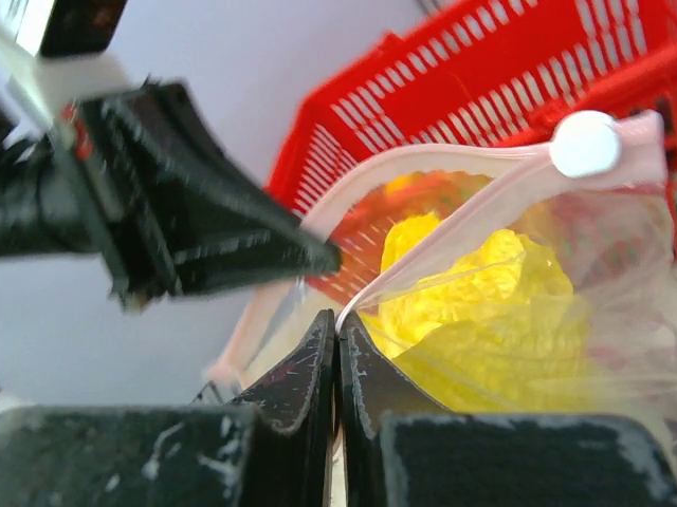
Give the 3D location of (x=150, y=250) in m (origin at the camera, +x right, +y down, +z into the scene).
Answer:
(-0.089, -0.001, 0.219)

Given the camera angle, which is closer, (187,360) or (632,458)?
(632,458)

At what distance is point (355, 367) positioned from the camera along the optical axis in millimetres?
96

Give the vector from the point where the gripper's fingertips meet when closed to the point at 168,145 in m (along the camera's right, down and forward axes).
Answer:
(-0.075, -0.069, 0.055)

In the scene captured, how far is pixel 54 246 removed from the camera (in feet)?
0.772

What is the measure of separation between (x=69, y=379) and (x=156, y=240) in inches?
24.55

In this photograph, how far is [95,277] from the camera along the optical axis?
68.9cm

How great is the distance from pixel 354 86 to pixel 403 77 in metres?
0.066

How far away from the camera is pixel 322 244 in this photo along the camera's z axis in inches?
8.58

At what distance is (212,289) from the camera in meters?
0.230

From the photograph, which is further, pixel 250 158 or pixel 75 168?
pixel 250 158

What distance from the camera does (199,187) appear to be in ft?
0.679

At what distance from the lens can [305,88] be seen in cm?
77.0

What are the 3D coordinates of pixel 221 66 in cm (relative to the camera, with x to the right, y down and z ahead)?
(-17.7, -28.5, 69.8)

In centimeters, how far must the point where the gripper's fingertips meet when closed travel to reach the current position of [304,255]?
7.7

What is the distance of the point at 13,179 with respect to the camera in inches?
8.98

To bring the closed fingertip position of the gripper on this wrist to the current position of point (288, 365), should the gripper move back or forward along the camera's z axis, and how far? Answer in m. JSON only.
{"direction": "back", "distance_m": 0.052}

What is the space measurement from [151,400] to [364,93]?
23.90 inches

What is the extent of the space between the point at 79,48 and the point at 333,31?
0.643 metres

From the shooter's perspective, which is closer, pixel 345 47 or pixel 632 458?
pixel 632 458

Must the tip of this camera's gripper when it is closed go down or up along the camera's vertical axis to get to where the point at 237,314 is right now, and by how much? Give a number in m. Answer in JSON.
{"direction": "down", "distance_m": 0.087}

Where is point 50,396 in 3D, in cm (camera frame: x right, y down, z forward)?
(-43.7, 21.8, 69.9)

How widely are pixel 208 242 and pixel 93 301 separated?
56.7 cm

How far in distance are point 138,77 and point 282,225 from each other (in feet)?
1.822

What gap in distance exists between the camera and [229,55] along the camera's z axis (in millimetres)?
700

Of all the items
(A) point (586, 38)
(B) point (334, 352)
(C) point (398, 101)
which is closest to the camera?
(B) point (334, 352)

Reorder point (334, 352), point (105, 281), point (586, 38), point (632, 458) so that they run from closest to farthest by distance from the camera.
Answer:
point (632, 458)
point (334, 352)
point (586, 38)
point (105, 281)
